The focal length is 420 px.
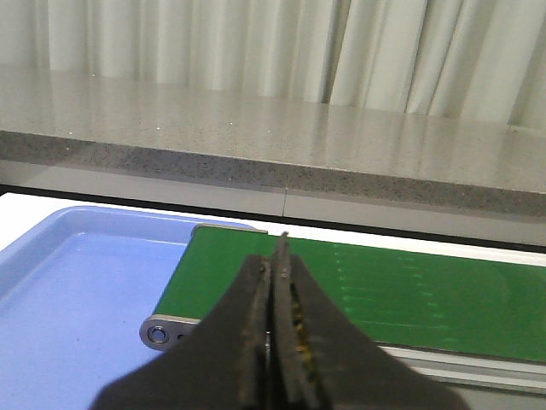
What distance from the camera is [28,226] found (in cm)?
53.6

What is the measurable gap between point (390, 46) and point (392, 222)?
66.6cm

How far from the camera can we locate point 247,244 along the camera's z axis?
0.42 meters

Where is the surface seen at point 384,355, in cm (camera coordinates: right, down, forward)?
(1.8, 2.7, 6.8)

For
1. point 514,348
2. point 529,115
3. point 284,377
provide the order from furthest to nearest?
point 529,115 → point 514,348 → point 284,377

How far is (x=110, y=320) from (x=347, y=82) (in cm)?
96.1

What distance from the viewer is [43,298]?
15.98 inches

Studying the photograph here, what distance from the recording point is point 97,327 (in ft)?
1.24

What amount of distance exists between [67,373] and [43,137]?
384 mm

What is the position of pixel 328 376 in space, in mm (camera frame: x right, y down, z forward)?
(8, 28, 61)

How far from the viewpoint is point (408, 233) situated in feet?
2.10

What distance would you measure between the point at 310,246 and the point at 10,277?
11.70 inches

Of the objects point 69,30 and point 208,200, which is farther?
point 69,30

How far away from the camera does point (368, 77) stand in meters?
1.18

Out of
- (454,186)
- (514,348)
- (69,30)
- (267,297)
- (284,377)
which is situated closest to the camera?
(284,377)

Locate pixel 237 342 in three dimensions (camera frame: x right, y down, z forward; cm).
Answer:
(-0.6, 2.7, 7.2)

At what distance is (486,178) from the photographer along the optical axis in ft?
2.07

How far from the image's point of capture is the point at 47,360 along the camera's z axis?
33.7 centimetres

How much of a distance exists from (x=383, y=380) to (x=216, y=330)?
1.21 inches

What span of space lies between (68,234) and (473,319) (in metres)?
0.45

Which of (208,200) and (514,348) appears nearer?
(514,348)

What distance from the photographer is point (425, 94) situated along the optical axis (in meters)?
1.16

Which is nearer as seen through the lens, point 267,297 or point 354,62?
point 267,297
